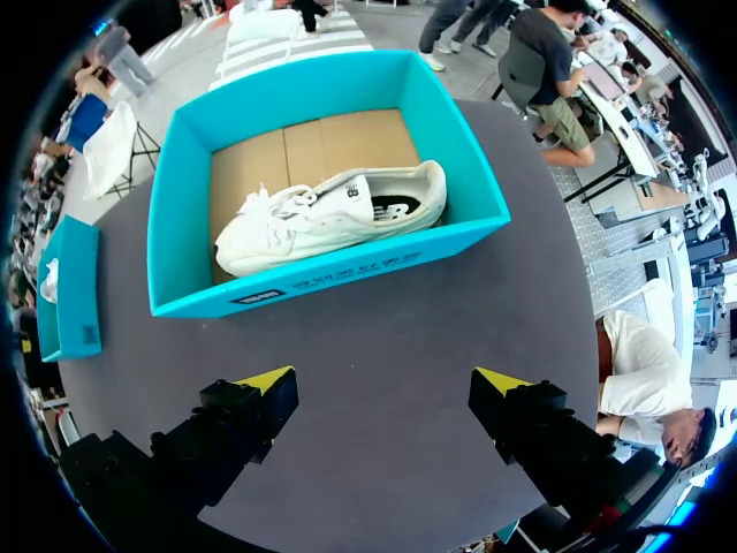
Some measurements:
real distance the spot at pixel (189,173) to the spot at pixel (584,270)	73.7 cm
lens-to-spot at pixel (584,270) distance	38.5 cm
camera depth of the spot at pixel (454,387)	32.2 cm
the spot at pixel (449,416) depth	31.6 cm
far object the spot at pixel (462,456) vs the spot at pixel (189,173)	The spot at pixel (462,456)
